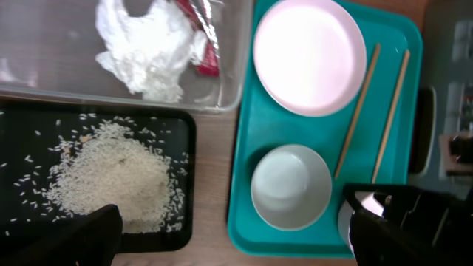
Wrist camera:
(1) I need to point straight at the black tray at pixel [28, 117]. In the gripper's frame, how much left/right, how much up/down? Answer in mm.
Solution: 274 millimeters left, then 45 millimeters down.
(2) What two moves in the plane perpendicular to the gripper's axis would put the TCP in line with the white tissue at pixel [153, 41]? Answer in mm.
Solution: 110 millimeters left, then 43 millimeters up.
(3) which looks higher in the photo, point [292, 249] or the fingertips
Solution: The fingertips.
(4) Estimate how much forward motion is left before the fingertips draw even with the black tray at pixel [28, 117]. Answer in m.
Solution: 0.218 meters.
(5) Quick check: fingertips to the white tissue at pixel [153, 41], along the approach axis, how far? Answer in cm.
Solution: 26.4 centimeters.
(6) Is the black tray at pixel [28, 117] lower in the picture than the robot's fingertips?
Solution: No.
